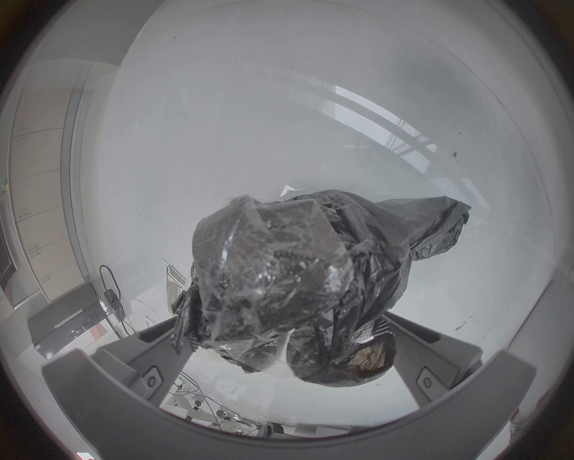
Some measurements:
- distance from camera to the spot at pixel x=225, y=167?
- About 165mm.
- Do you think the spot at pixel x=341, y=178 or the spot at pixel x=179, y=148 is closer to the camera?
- The spot at pixel x=341, y=178.
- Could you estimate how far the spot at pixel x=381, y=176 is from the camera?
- About 117mm.
